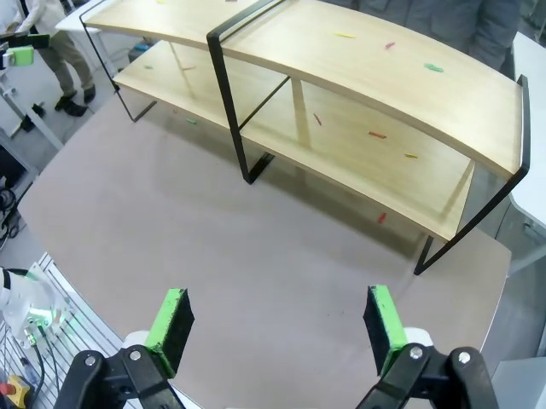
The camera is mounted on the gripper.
Pixel x=158, y=164 and pixel x=191, y=123: distance, in mm? Reply in plain English.
Answer: 144 millimeters
Say whether pixel x=446, y=131 is located less than 700 millimeters from the camera that shot this. True or false?
Answer: True
distance from camera to pixel x=191, y=123, in mm? Reply in plain English.
Answer: It's 769 millimeters away.
Which is nearer to the camera, would you say: pixel x=158, y=164 or pixel x=437, y=237? Reply in plain English.
Answer: Looks like pixel x=437, y=237.
What's the distance between pixel x=432, y=326 and pixel x=414, y=48, in mm? Reply in plain English.
Answer: I get 476 millimeters.
Is pixel x=55, y=85 nearer the camera than pixel x=432, y=326, or is it the reverse? Reply in plain English.
Answer: That's pixel x=432, y=326.
distance from camera to pixel x=414, y=48, in mm? Reply in plain English.
Answer: Approximately 347 millimeters.
Estimate the real-world distance between pixel x=446, y=131 and pixel x=437, y=237. (Unit: mm) Reply in plain English.
Answer: Close to 198 millimeters.
